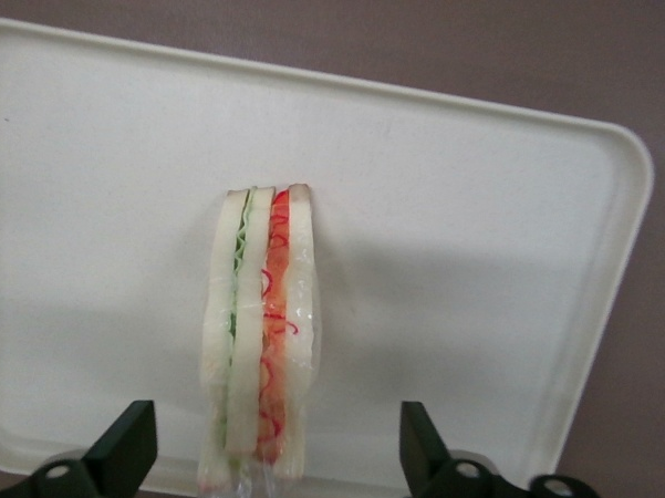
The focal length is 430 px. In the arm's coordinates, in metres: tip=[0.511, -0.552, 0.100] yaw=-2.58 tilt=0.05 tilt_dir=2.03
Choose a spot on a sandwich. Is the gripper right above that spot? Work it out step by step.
Sandwich: pixel (259, 344)
Going straight down, the gripper lands at: (284, 391)
Offset right in the picture ≈ -0.010 m
Offset up in the picture ≈ 0.017 m
Picture right, in the arm's axes = (cos(yaw), sin(yaw)) = (cos(-2.58), sin(-2.58)) = (-0.846, -0.533)
Picture up, in the arm's axes = (-sin(yaw), cos(yaw)) = (0.533, -0.846)
Move = offset right × picture right + offset up × picture up = -0.010 × (-0.846, -0.533) + 0.017 × (0.533, -0.846) = (0.018, -0.009) m
Goal = tip + move = (0.511, -0.552) + (0.018, -0.009) = (0.529, -0.561) m
Length of the move = √(0.018² + (-0.009)²) = 0.02012 m
Lined up (within 0.02 m)? 0.02012 ≥ 0.02, so no
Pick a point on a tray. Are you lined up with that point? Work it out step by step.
Tray: pixel (476, 245)
Going straight down, the gripper lands at: (284, 391)
Offset right in the picture ≈ 0.107 m
Offset up in the picture ≈ 0.046 m
Picture right, in the arm's axes = (cos(yaw), sin(yaw)) = (cos(-2.58), sin(-2.58)) = (-0.846, -0.533)
Picture up, in the arm's axes = (-sin(yaw), cos(yaw)) = (0.533, -0.846)
Move = offset right × picture right + offset up × picture up = 0.107 × (-0.846, -0.533) + 0.046 × (0.533, -0.846) = (-0.066, -0.096) m
Goal = tip + move = (0.511, -0.552) + (-0.066, -0.096) = (0.445, -0.648) m
Length of the move = √((-0.066)² + (-0.096)²) = 0.116 m
Lined up (within 0.02 m)? 0.116 ≥ 0.02, so no
